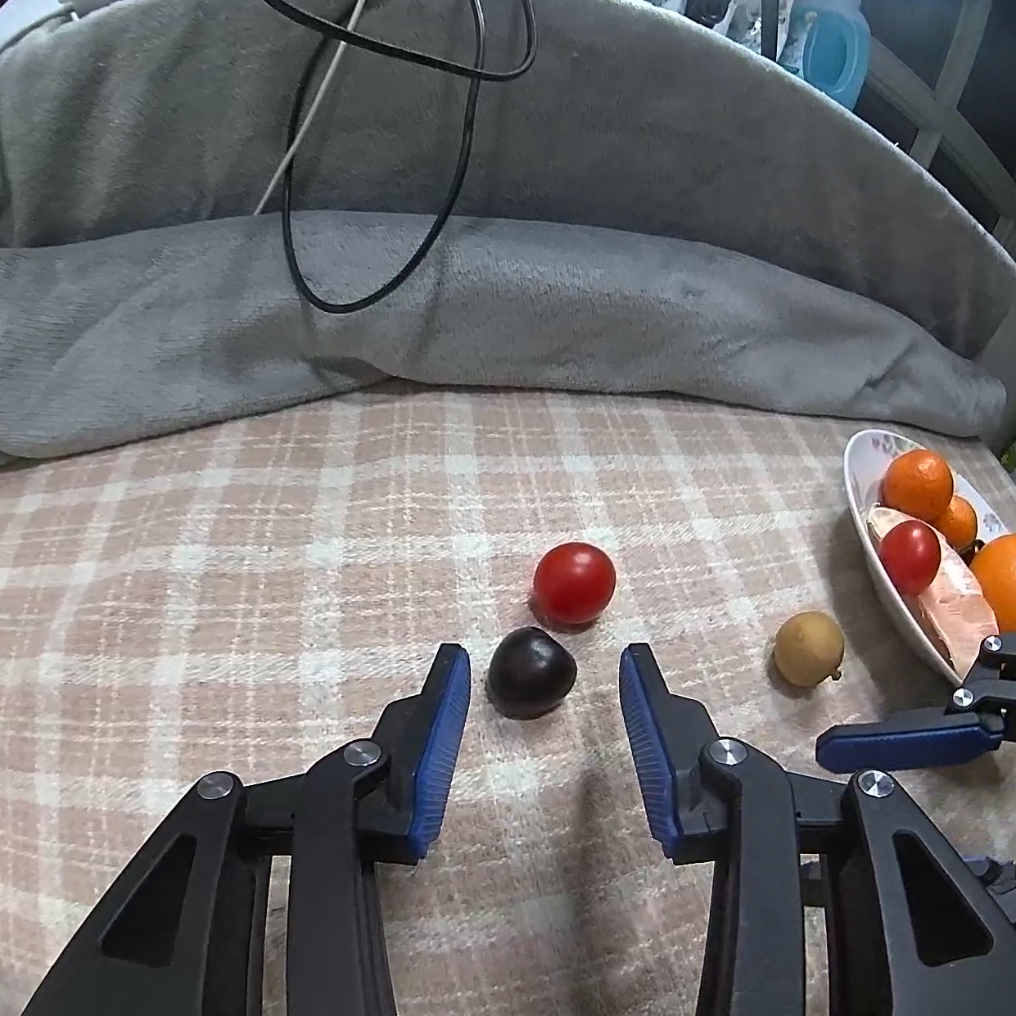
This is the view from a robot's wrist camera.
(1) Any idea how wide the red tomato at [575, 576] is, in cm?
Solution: About 2.5 centimetres
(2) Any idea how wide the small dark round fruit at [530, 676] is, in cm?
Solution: About 2.3 centimetres
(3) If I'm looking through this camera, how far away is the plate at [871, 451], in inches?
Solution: About 9.2 inches
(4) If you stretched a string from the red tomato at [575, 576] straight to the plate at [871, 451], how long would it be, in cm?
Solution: About 19.8 centimetres
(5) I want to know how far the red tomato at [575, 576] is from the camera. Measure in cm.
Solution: About 14.9 centimetres
